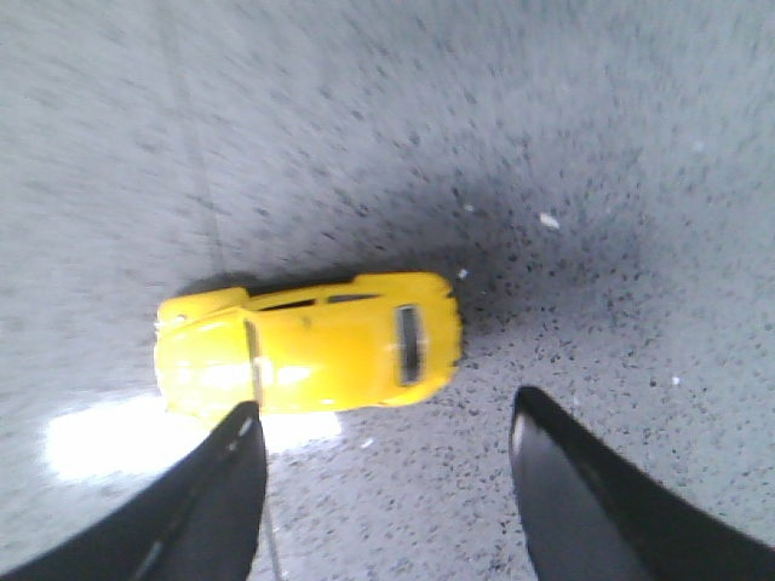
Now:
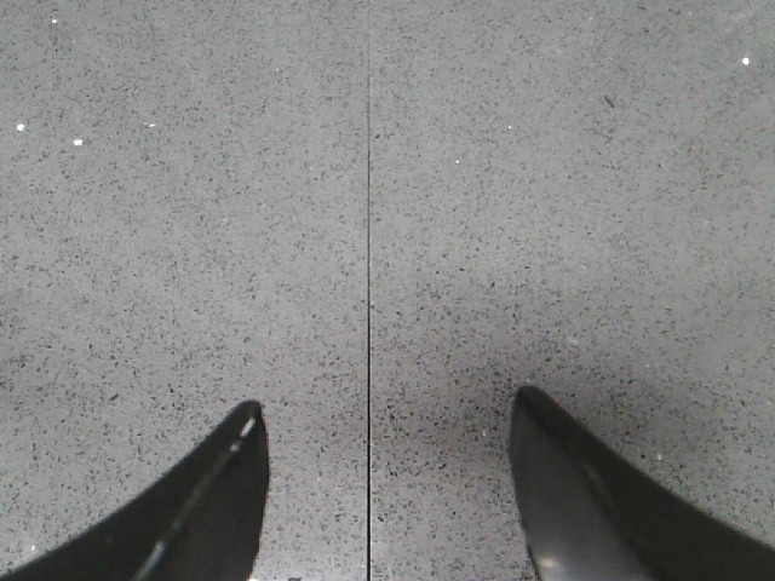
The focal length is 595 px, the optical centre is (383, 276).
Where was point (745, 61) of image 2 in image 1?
out of view
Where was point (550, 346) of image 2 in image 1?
[516, 238]
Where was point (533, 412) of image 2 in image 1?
on the gripper
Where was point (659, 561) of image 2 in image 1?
on the gripper
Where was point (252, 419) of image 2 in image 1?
on the gripper
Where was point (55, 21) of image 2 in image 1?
out of view
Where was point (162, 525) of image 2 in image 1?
on the gripper
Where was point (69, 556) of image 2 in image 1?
on the gripper
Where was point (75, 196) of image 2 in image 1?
out of view
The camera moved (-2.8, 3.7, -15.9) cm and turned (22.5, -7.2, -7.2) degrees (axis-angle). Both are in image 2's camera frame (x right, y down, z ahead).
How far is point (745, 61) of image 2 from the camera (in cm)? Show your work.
Match in image 1: out of view, so can't triangulate
Estimated depth ≈ 42.8 cm
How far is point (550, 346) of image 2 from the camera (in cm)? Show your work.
Match in image 1: (516, 238)
Lens distortion: small
With the camera's turn undone = (516, 238) rotated by (-22.5, 7.2, 7.2) degrees = (597, 507)
Shift in y = 507 − 346 = 161 px
Pixels from centre = 507 − 276 = 231 px
Depth = (focal length × move down − pixels from centre × move ahead) ÷ shift = (595 × 3.7 − 231 × (-15.9)) ÷ 161 = (2201.5 − (-3672.9)) ÷ 161 = 5874.4 ÷ 161 = 36.5 cm
